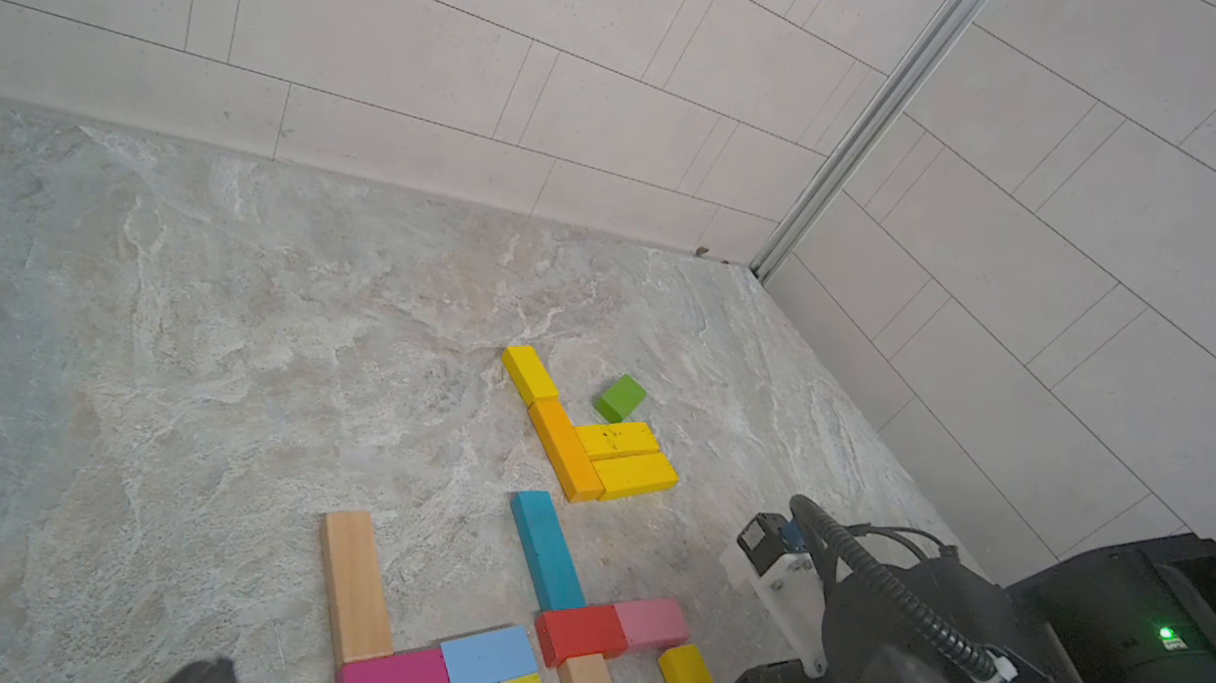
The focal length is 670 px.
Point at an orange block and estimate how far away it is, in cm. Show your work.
Pixel: (559, 437)
Edges: (544, 400), (588, 499)
Apparent span = √((588 − 544)² + (499 − 400)²) = 108 px
Actual span ≈ 9.0 cm
Depth = focal length × actual span / apparent span = 670 × 9.0 / 108 = 55.8 cm
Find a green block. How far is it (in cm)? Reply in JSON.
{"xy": [625, 395], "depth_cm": 65.0}
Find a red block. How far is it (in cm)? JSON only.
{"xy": [573, 632], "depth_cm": 44.2}
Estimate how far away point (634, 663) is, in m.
0.464
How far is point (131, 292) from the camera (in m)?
0.470
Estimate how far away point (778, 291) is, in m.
1.132
